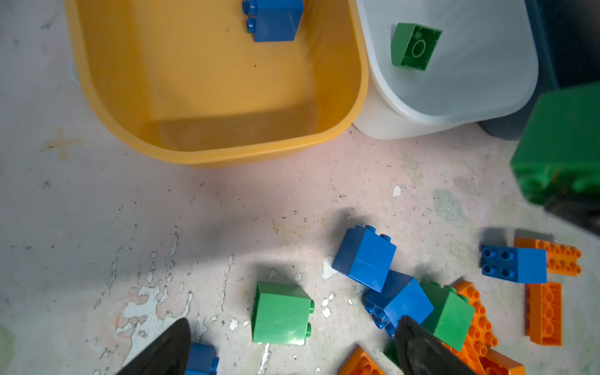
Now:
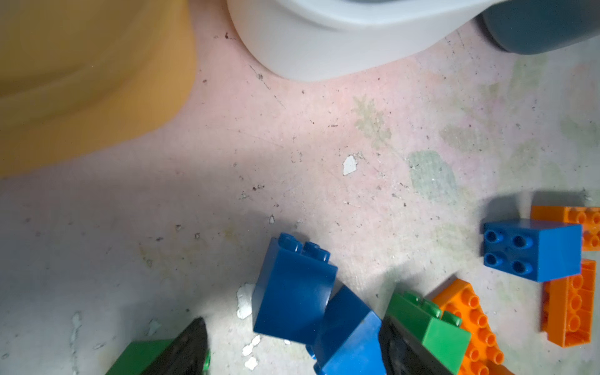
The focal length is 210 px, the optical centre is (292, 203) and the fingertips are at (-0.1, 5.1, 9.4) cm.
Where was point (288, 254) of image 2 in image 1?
[370, 233]
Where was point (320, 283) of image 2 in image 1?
[386, 253]
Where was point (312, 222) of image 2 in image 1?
[372, 223]
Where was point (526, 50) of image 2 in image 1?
[506, 137]
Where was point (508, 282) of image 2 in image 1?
[500, 290]
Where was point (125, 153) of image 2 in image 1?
[274, 164]
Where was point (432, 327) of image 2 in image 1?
[450, 300]
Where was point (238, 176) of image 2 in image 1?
[332, 187]
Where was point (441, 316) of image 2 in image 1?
[456, 293]
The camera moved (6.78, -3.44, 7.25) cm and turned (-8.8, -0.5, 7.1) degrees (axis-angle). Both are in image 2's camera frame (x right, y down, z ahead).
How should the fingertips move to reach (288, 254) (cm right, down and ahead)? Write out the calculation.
Match in image 1: (370, 233)
Lens distortion: small
With the camera's turn undone = (370, 233) rotated by (8.8, 0.5, -7.1) degrees = (373, 191)
Shift in x = 373 − 288 = 85 px
Pixels from centre = 373 − 292 = 81 px
Depth = (focal length × move right − pixels from centre × move ahead) / shift = (210 × 6.78 − 81 × 7.25) / 85 = (1423.8 − 587.25) / 85 = 836.55 / 85 = 9.8 cm
Right of the camera ≈ -0.2 cm
Down from the camera ≈ 2.2 cm
From the fingertips = (right, down, depth) − fingertips = (-0.2, 2.2, 9.8) − (-0.1, 5.1, 9.4) = (-0.1, -2.9, 0.4) cm
Between the fingers? no
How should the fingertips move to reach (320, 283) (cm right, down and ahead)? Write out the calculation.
Match in image 1: (386, 253)
Lens distortion: small
With the camera's turn undone = (386, 253) rotated by (8.8, 0.5, -7.1) degrees = (390, 208)
Shift in y = 208 − 283 = -75 px
Pixels from centre = 208 − 203 = 5 px
Depth = (focal length × move down − pixels from centre × move ahead) / shift = (210 × (-3.44) − 5 × 7.25) / (-75) = (-722.4 − 36.25) / (-75) = -758.65 / (-75) = 10.1 cm
Right of the camera ≈ 1.3 cm
Down from the camera ≈ 3.6 cm
From the fingertips = (right, down, depth) − fingertips = (1.3, 3.6, 10.1) − (-0.1, 5.1, 9.4) = (1.4, -1.5, 0.7) cm
Between the fingers? maybe
